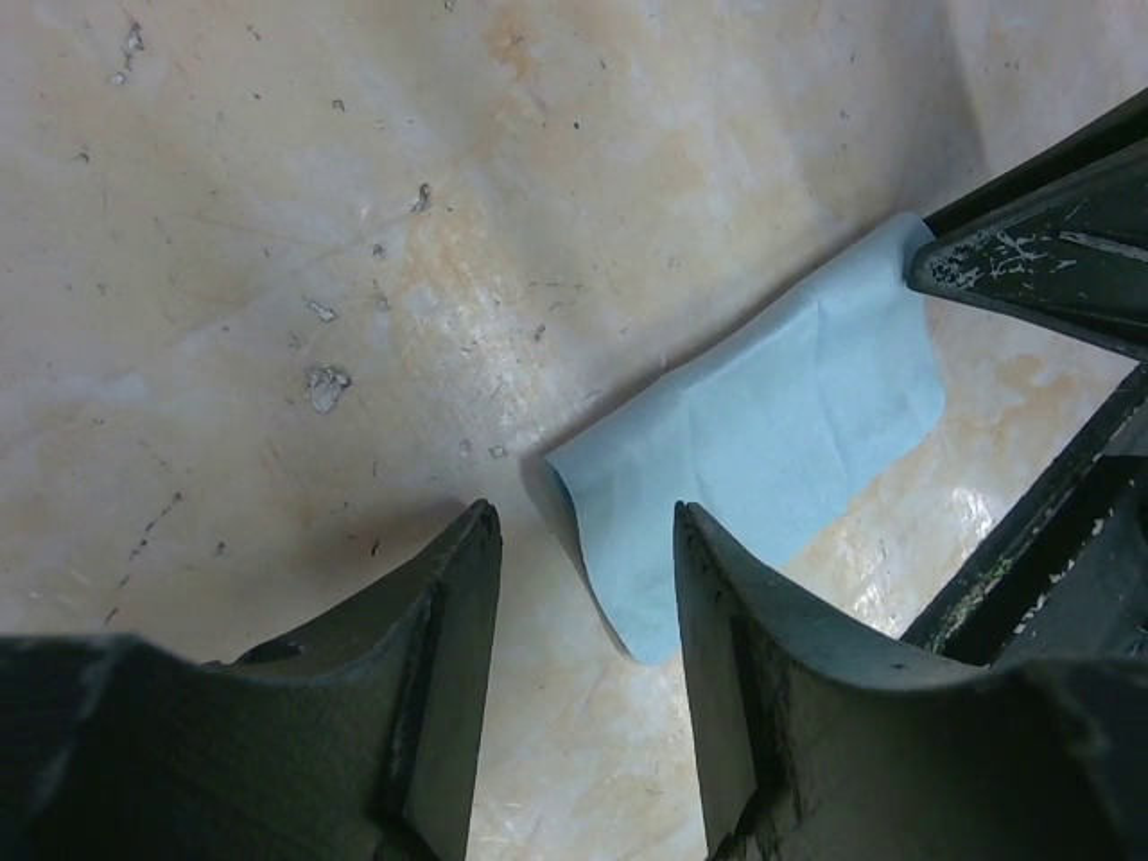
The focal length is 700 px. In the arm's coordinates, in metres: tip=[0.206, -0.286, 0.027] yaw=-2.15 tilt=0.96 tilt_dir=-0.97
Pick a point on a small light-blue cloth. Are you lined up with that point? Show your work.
Small light-blue cloth: pixel (766, 431)
Spot straight below the gripper: (554, 513)
Gap right in the picture ≈ 0.064 m
Gap up in the picture ≈ 0.018 m
Picture right, in the arm's axes = (cos(yaw), sin(yaw)) = (cos(-2.15), sin(-2.15)) = (-0.547, -0.837)
Picture up, in the arm's axes = (-sin(yaw), cos(yaw)) = (0.837, -0.547)
Move = gap right * picture right + gap up * picture up = 0.064 * (-0.547, -0.837) + 0.018 * (0.837, -0.547) = (-0.020, -0.063) m
Target = tip + move = (0.206, -0.286) + (-0.020, -0.063) = (0.186, -0.349) m
Distance to move = sqrt((-0.020)^2 + (-0.063)^2) = 0.066 m
Lined up (within 0.02 m)? 0.066 >= 0.02, so no
